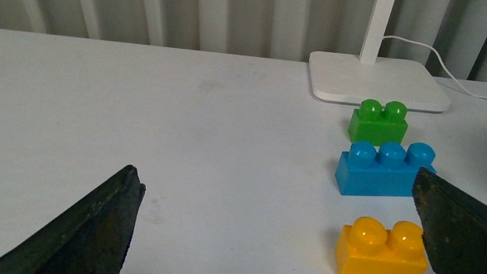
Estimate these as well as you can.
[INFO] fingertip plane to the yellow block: 8.8 centimetres
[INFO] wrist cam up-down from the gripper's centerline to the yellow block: 15.6 centimetres down
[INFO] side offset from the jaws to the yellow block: 9.4 centimetres to the right
